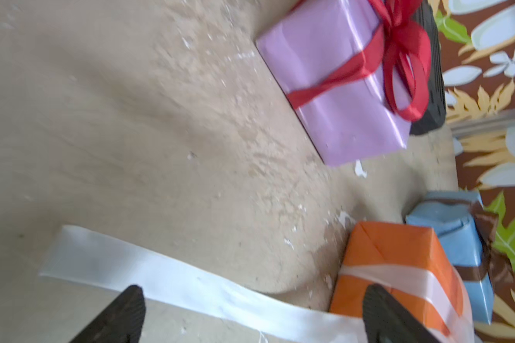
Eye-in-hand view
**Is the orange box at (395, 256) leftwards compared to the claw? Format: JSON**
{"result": false}

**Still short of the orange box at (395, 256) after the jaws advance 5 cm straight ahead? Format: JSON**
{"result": true}

